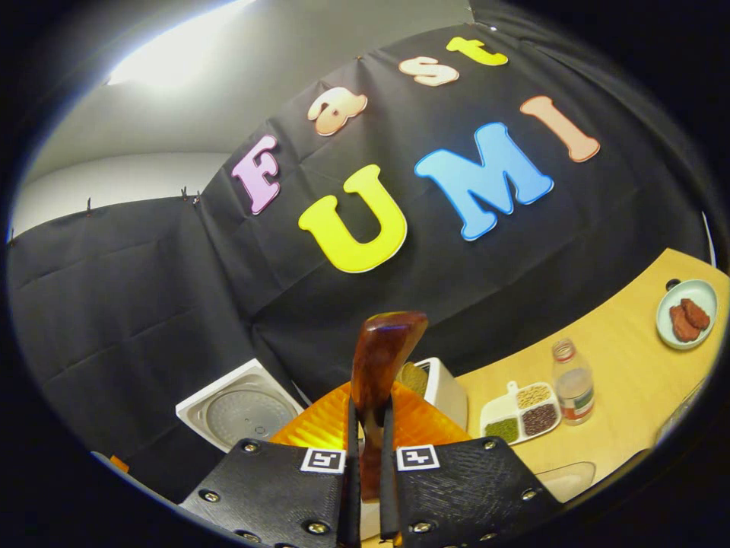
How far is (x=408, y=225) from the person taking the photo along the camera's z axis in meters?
0.771

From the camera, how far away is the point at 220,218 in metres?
1.072

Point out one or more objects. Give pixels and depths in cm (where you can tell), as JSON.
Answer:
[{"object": "small bottle", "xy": [572, 390]}, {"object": "cooker lid", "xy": [240, 411], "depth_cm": 37.6}, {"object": "table", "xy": [624, 365]}, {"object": "white toaster", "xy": [442, 392], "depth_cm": 43.0}]

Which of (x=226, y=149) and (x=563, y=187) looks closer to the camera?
(x=563, y=187)

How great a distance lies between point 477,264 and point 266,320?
0.888 m

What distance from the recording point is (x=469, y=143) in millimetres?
642

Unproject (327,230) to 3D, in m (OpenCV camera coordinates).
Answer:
(-0.134, -0.174, 0.855)

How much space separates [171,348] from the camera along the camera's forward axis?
2.253ft

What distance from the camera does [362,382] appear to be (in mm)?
96

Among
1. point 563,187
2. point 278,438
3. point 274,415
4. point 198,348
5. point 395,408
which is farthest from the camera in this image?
point 198,348

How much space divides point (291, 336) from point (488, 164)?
1.046 metres

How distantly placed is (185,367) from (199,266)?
548 millimetres

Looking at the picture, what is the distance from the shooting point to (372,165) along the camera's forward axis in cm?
76.1

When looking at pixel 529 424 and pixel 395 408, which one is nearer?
pixel 395 408

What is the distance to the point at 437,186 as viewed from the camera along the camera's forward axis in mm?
714

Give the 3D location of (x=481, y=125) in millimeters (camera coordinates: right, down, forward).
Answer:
(392, -571, 609)

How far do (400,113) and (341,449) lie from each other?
0.968 m

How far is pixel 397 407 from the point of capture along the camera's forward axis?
0.329ft
